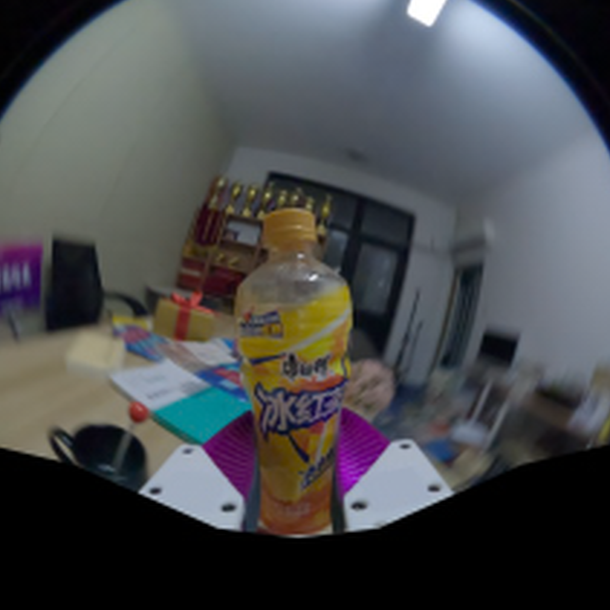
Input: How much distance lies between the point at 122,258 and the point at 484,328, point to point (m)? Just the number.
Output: 3.96
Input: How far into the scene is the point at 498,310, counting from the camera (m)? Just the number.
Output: 2.19
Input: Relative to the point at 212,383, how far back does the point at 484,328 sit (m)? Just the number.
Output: 1.89
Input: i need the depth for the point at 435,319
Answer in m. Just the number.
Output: 3.64
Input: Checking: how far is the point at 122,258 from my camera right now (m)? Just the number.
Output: 1.95
